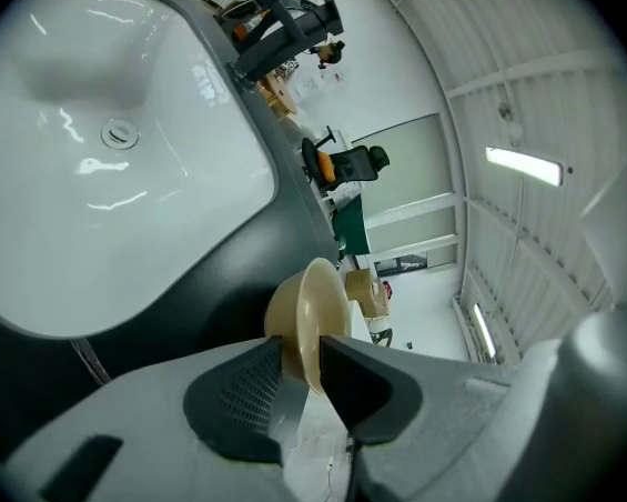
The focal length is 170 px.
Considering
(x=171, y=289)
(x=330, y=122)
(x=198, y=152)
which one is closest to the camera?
(x=171, y=289)

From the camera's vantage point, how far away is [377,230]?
3557 mm

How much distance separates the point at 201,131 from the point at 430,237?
4.233 meters

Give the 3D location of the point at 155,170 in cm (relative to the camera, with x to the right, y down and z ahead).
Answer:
(-10.8, -5.7, 8.2)

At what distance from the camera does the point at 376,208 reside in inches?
131.69

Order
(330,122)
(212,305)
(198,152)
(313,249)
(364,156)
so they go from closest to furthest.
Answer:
(212,305) < (198,152) < (313,249) < (364,156) < (330,122)

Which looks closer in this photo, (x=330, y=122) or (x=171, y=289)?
(x=171, y=289)

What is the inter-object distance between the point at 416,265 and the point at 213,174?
4.717 meters

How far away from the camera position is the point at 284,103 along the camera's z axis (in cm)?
126.9

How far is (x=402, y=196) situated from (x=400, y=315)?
3361mm

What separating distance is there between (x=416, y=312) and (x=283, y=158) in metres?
5.365

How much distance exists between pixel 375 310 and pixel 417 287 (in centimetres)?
201.7

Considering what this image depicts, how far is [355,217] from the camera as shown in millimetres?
2821

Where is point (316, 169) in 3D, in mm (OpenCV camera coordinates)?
(40, -828, 1605)

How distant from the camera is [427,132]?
2351 millimetres

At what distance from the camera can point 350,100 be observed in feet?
7.353

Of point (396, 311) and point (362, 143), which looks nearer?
point (362, 143)

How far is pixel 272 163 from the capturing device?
0.216m

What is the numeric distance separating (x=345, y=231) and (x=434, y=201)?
6.360ft

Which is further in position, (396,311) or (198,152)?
(396,311)

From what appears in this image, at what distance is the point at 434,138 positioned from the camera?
93.41 inches

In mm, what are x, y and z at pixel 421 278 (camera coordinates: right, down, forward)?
(2736, 678, 3861)

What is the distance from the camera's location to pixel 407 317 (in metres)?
4.300
